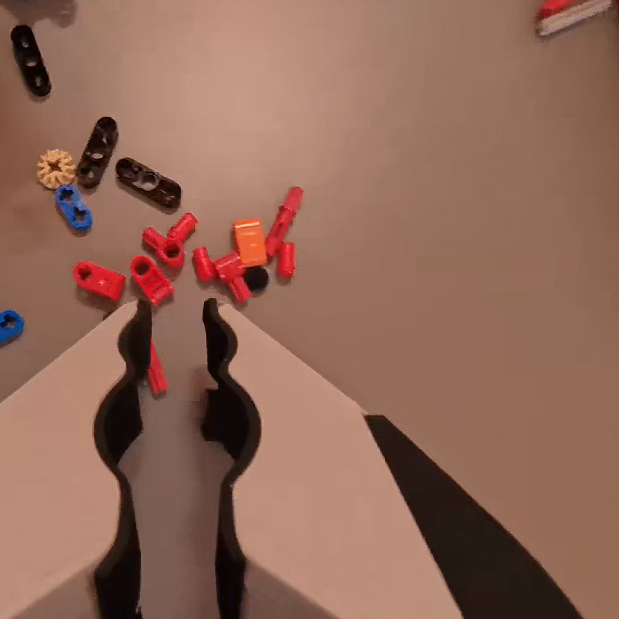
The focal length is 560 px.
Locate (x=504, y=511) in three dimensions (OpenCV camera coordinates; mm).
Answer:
(56, 63, 185)

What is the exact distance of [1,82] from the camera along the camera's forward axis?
0.577 ft

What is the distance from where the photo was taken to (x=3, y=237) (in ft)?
0.547

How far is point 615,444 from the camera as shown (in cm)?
19.6

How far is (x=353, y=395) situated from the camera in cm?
18.2

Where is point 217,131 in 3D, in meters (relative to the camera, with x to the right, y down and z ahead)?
(-0.033, -0.057, 0.188)

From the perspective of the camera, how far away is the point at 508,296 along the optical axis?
0.650 ft

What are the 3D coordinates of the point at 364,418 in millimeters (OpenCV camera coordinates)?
(8, 19, 97)

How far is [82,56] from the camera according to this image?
183 mm

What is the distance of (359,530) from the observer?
0.076 meters

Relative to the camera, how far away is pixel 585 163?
0.212 meters

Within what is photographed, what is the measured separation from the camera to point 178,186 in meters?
0.178
